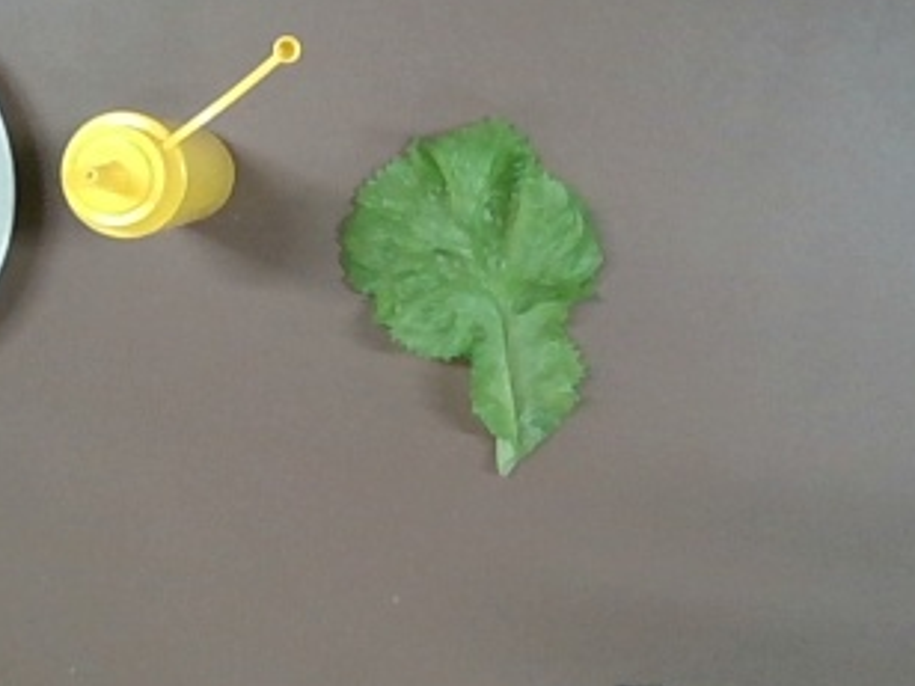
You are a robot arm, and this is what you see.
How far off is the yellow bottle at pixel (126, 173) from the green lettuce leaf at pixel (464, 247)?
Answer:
Roughly 19 cm in a straight line.
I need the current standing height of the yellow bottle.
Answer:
It stands 16 cm high.
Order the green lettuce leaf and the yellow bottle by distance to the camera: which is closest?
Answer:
Closer: the yellow bottle
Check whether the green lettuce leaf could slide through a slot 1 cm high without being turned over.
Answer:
no
